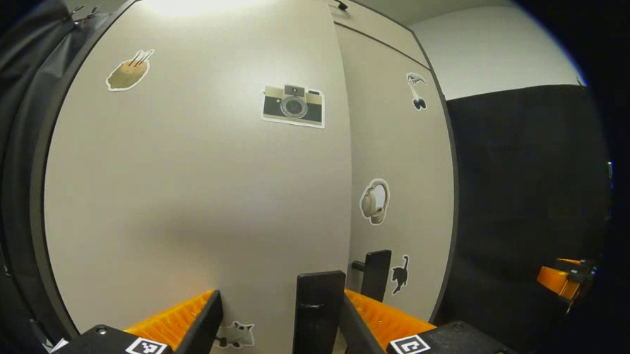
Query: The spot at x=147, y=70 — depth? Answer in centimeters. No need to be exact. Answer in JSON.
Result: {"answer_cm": 12}
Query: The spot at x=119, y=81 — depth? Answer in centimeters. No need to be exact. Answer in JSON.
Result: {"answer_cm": 11}
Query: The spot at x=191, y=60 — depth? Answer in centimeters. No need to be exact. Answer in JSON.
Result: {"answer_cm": 14}
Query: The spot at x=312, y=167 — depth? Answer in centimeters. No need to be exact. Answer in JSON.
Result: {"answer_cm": 16}
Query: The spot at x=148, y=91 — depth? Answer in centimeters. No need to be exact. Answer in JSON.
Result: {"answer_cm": 12}
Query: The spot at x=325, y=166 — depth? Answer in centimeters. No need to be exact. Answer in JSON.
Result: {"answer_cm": 16}
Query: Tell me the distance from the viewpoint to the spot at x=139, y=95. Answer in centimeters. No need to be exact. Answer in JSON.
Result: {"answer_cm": 12}
